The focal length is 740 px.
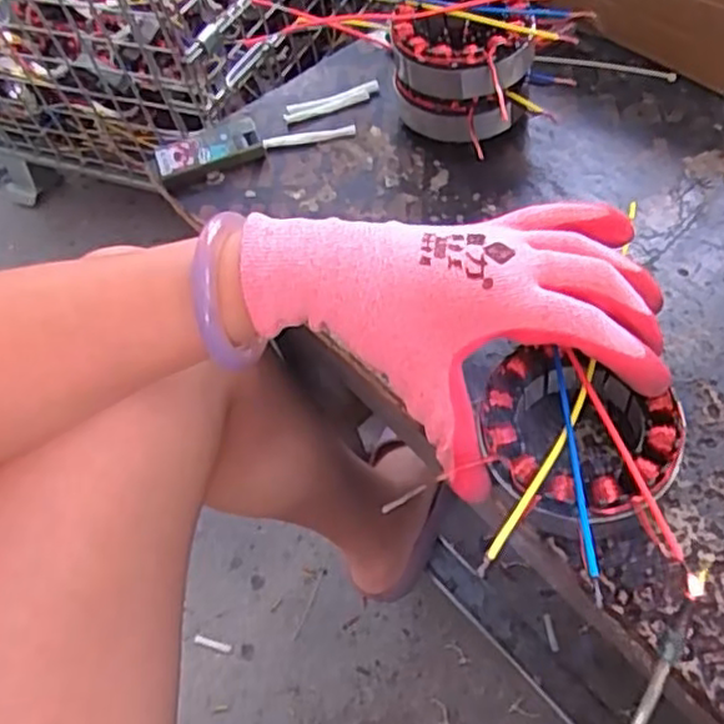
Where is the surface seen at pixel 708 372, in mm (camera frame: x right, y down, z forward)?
(172, 5, 353)

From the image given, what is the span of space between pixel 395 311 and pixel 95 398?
0.137m

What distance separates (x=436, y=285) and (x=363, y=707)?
667 millimetres

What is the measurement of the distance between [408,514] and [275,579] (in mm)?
307

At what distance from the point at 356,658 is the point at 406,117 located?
613 mm

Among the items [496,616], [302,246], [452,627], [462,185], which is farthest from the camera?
[452,627]

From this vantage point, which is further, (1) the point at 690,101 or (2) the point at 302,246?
(1) the point at 690,101

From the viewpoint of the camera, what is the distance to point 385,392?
389mm

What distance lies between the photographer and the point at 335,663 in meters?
0.868

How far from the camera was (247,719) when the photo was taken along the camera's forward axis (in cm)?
86.3

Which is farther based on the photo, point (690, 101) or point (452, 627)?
point (452, 627)

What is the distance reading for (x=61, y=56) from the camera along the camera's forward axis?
1.070 meters

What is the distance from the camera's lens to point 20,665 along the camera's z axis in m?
0.372

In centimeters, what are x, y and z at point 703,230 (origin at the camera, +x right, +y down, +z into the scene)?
(19.6, -7.5, 39.8)

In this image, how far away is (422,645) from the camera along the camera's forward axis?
0.860m

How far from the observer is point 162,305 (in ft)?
1.041

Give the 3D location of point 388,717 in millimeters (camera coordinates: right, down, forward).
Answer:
(35, 362, 831)

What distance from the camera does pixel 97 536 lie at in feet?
1.246

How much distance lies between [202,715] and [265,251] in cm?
71.5

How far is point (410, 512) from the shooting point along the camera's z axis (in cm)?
68.4

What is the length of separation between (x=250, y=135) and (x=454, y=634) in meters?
0.607

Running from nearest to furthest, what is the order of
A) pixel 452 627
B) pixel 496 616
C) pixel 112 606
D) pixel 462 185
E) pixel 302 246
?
pixel 302 246
pixel 112 606
pixel 462 185
pixel 496 616
pixel 452 627

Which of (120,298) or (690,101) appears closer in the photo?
(120,298)
